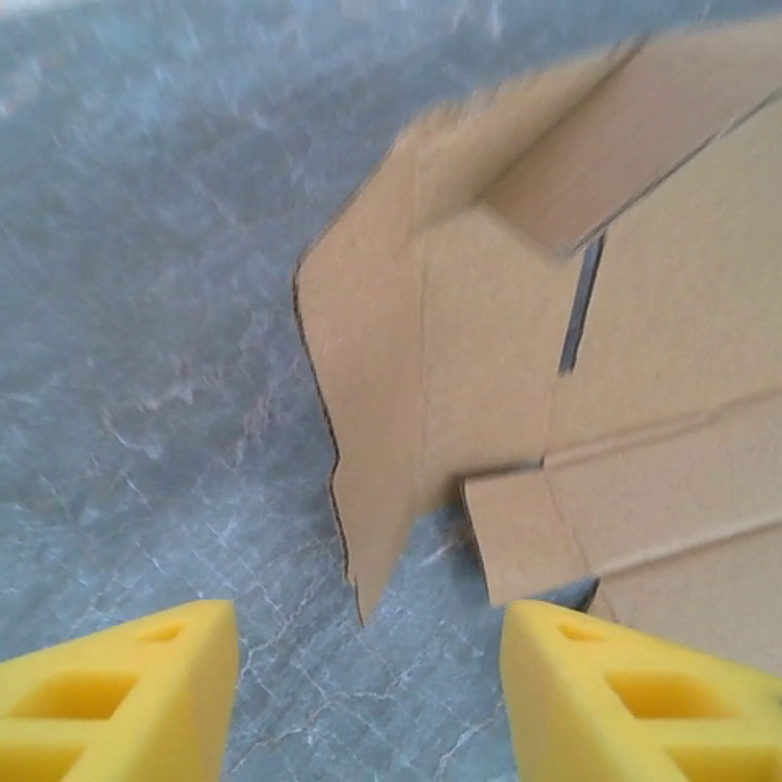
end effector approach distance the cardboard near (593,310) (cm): 12.2
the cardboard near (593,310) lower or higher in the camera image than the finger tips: higher
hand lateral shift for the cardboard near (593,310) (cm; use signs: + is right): 6.9
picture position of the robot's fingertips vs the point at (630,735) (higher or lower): higher
